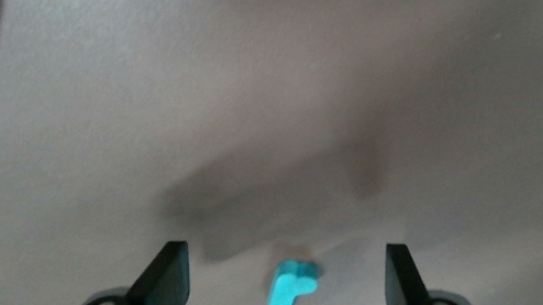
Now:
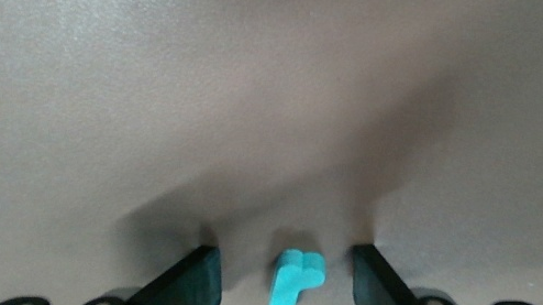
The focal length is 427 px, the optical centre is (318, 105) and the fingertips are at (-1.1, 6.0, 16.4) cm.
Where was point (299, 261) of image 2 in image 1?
[294, 270]
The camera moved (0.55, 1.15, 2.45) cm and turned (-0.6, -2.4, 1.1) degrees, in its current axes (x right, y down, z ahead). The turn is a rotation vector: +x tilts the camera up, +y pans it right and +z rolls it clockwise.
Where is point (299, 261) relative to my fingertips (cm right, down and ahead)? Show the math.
Match in image 1: (294, 270)
Lens distortion: small
Corrected for the turn = (294, 270) rotated by (0.6, 2.4, -1.1) degrees = (315, 265)
Disparity in x = 315 − 299 = 16 px
Pixels from centre = 315 − 318 = -3 px
Depth = (focal length × move right − pixels from centre × move ahead) ÷ disparity = (427 × 0.55 − (-3) × 2.45) ÷ 16 = (234.85 − (-7.35)) ÷ 16 = 242.2 ÷ 16 = 15.1 cm
Right of the camera = (x − centre x) × depth ÷ focal length = (299 − 318) × 15.1 ÷ 427 = -0.7 cm
Down from the camera = (y − centre y) × depth ÷ focal length = (261 − 105) × 15.1 ÷ 427 = 5.5 cm
Offset = (right, down, depth) − fingertips = (-0.7, 5.5, 15.1) − (-1.1, 6.0, 16.4) = (0.4, -0.5, -1.3) cm
Between the fingers? yes
